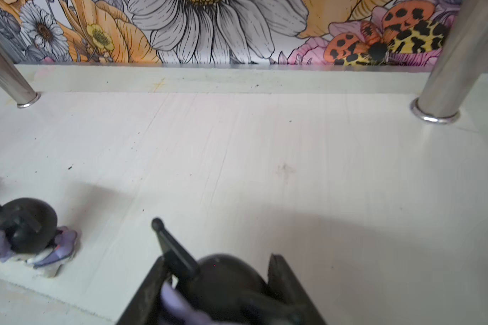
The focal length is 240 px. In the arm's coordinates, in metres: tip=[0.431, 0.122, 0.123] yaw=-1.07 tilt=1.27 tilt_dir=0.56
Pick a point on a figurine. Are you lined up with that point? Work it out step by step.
Figurine: pixel (218, 279)
Spot straight below the gripper: (218, 269)
Gap right in the image ≈ 0.003 m
Gap up in the image ≈ -0.007 m
Image right, in the arm's axes = (cos(yaw), sin(yaw)) = (cos(-1.07), sin(-1.07)) = (0.480, -0.877)
Image up, in the arm's axes = (-sin(yaw), cos(yaw)) = (0.877, 0.480)
Move = gap right × image right + gap up × image up = 0.003 × (0.480, -0.877) + (-0.007) × (0.877, 0.480) = (-0.005, -0.006) m
Target = tip + move = (0.431, 0.122) + (-0.005, -0.006) = (0.426, 0.116) m
Length of the move = √((-0.005)² + (-0.006)²) = 0.008 m
Lined up (within 0.02 m)? 0.008 < 0.02, so yes
